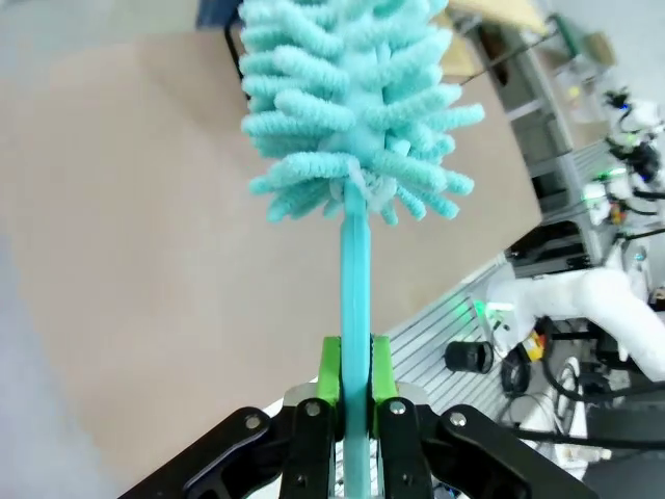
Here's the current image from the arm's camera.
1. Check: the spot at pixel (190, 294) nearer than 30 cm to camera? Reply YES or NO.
NO
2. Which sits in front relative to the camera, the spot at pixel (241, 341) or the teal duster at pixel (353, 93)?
teal duster at pixel (353, 93)
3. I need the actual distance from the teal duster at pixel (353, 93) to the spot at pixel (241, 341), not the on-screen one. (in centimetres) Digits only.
46.3
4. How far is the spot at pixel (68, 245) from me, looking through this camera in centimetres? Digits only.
40.0
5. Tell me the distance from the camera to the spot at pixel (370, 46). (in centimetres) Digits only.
10.1
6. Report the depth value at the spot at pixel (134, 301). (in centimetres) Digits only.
44.2
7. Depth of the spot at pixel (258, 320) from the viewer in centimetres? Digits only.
52.9
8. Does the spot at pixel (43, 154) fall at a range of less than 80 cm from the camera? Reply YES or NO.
YES
